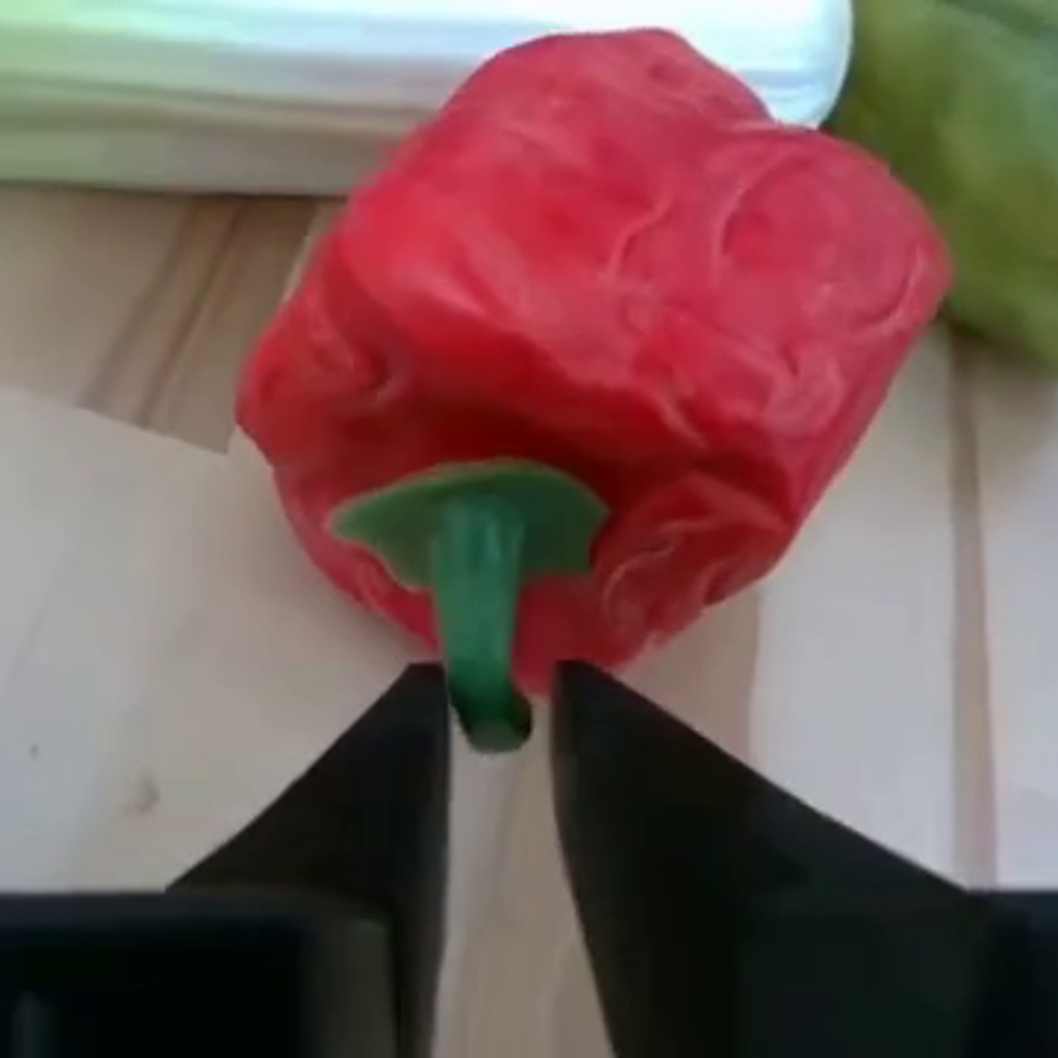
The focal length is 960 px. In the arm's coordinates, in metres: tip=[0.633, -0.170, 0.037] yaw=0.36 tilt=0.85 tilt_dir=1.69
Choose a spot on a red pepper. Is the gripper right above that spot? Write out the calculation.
Red pepper: at (599, 322)
Going straight down, the gripper lands at: (498, 705)
Gap right in the image ≈ -0.002 m
Gap up in the image ≈ 0.025 m
Image right, in the arm's axes = (cos(yaw), sin(yaw)) = (cos(0.36), sin(0.36)) = (0.936, 0.352)
Image up, in the arm's axes = (-sin(yaw), cos(yaw)) = (-0.352, 0.936)
Move = gap right * image right + gap up * image up = -0.002 * (0.936, 0.352) + 0.025 * (-0.352, 0.936) = (-0.011, 0.023) m
Goal = tip + move = (0.633, -0.170) + (-0.011, 0.023) = (0.622, -0.147) m
Length of the move = sqrt((-0.011)^2 + 0.023^2) = 0.025 m
Lined up (within 0.02 m)? 0.025 >= 0.02, so no
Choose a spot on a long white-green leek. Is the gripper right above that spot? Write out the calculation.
Long white-green leek: at (137, 92)
Going straight down, the gripper lands at: (498, 705)
Gap right in the image ≈ -0.051 m
Gap up in the image ≈ 0.083 m
Image right, in the arm's axes = (cos(yaw), sin(yaw)) = (cos(0.36), sin(0.36)) = (0.936, 0.352)
Image up, in the arm's axes = (-sin(yaw), cos(yaw)) = (-0.352, 0.936)
Move = gap right * image right + gap up * image up = -0.051 * (0.936, 0.352) + 0.083 * (-0.352, 0.936) = (-0.077, 0.060) m
Goal = tip + move = (0.633, -0.170) + (-0.077, 0.060) = (0.556, -0.110) m
Length of the move = sqrt((-0.077)^2 + 0.060^2) = 0.098 m
Lined up (within 0.02 m)? 0.098 >= 0.02, so no
